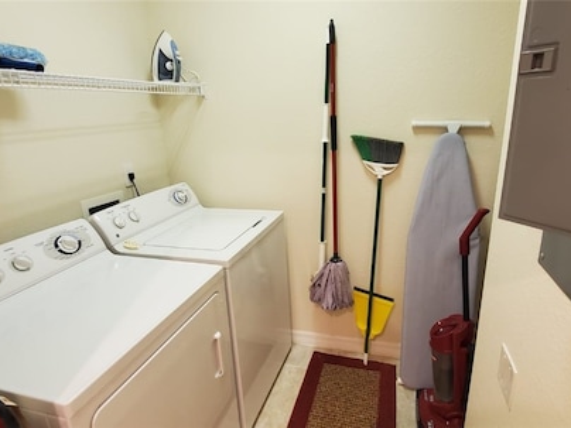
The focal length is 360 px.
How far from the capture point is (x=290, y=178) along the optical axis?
2.01 meters

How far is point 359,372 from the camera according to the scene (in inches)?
79.8

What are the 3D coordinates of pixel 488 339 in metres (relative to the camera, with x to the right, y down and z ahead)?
(0.61, 0.38, 1.04)

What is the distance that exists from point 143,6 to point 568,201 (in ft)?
7.35

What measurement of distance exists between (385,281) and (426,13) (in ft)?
4.49

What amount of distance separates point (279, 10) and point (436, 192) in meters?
1.19

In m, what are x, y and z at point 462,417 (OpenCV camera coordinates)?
(0.78, 0.89, 1.51)

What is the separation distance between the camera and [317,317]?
2.23m

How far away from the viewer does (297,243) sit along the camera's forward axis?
2.12m

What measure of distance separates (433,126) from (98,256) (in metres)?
1.61

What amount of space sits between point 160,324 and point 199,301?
215 millimetres

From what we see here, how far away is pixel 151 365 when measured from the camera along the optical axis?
1000mm

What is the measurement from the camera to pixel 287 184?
2028 mm

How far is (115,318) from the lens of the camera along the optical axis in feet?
3.46

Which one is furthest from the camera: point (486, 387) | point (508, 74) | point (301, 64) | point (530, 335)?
point (301, 64)

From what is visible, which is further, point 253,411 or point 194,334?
point 253,411

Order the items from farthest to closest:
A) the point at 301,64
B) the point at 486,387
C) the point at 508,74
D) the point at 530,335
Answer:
1. the point at 301,64
2. the point at 508,74
3. the point at 486,387
4. the point at 530,335

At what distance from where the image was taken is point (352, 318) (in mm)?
2155

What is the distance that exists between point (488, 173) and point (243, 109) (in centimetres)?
130

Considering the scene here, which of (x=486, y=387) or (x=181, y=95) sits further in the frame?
(x=181, y=95)

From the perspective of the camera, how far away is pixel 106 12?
178 centimetres

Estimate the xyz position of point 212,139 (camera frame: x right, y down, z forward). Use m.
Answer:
(-0.41, -0.43, 2.08)

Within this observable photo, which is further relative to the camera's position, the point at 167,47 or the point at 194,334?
the point at 167,47
